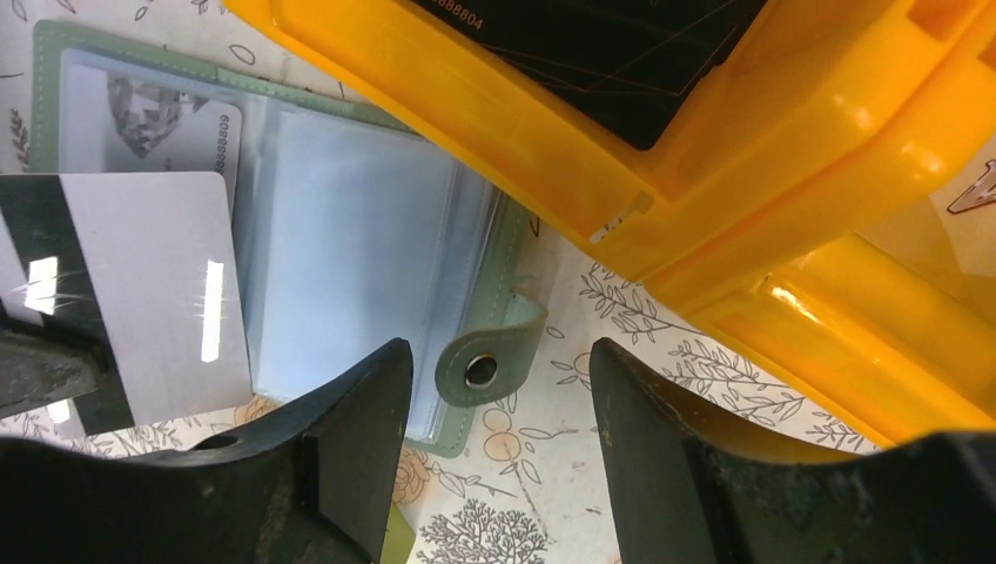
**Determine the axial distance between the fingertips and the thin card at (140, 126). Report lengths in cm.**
5.9 centimetres.

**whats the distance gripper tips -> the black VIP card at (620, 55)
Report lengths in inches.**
3.4 inches.

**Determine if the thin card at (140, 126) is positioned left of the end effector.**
Yes.

